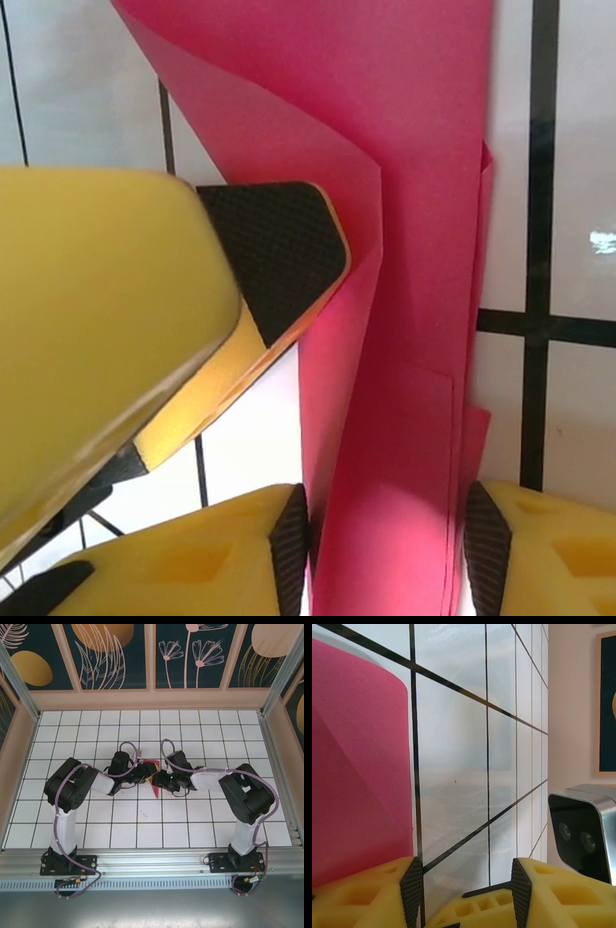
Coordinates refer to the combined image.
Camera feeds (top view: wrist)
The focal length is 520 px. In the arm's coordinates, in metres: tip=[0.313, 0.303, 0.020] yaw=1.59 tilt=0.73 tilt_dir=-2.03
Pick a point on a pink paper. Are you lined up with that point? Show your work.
Pink paper: at (399, 234)
Spot straight below the gripper: (405, 497)
Offset right in the image ≈ 0.000 m
Offset up in the image ≈ 0.049 m
Image right, in the arm's axes = (cos(yaw), sin(yaw)) = (cos(1.59), sin(1.59)) = (-0.019, 1.000)
Image up, in the arm's axes = (-sin(yaw), cos(yaw)) = (-1.000, -0.019)
Move = offset right · image right + offset up · image up = 0.000 · (-0.019, 1.000) + 0.049 · (-1.000, -0.019) = (-0.049, -0.001) m
New position = tip + move = (0.313, 0.303) + (-0.049, -0.001) = (0.264, 0.302) m
Distance to move = √((-0.049)² + (-0.001)²) = 0.049 m
Lined up (within 0.02 m)? 0.049 ≥ 0.02, so no
